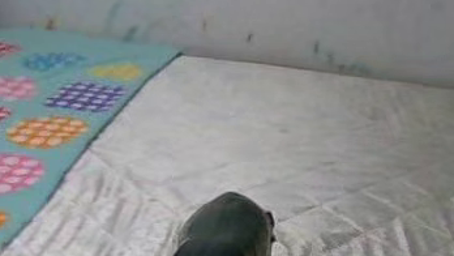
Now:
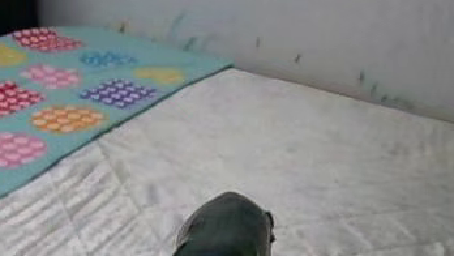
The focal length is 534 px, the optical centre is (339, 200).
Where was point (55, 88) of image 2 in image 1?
[15, 99]
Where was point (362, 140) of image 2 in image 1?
[341, 111]
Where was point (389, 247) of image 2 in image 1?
[416, 207]
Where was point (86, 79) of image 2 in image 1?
[42, 85]
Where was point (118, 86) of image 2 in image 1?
[80, 89]
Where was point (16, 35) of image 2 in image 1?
out of view
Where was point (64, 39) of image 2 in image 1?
out of view
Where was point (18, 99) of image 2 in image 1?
out of view
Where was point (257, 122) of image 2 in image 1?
[237, 107]
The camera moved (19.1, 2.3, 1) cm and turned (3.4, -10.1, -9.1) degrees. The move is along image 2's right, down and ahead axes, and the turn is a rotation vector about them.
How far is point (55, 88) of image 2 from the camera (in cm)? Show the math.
In image 1: (15, 99)
Lens distortion: small
With the camera's turn undone = (15, 99) rotated by (-3.4, 10.1, 9.1) degrees = (150, 100)
Disparity in x = 150 − 55 = 95 px
Pixels from centre = 150 − 339 = -189 px
Depth = (focal length × move right − pixels from centre × move ahead) ÷ disparity = (534 × 19.1 − (-189) × 1) ÷ 95 = (10199.4 − (-189)) ÷ 95 = 10388.4 ÷ 95 = 109.4 cm
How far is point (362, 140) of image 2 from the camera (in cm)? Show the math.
In image 1: (341, 111)
Lens distortion: small
With the camera's turn undone = (341, 111) rotated by (-3.4, 10.1, 9.1) degrees = (447, 151)
Disparity in x = 447 − 362 = 85 px
Pixels from centre = 447 − 339 = 108 px
Depth = (focal length × move right − pixels from centre × move ahead) ÷ disparity = (534 × 19.1 − 108 × 1) ÷ 85 = (10199.4 − 108) ÷ 85 = 10091.4 ÷ 85 = 118.7 cm
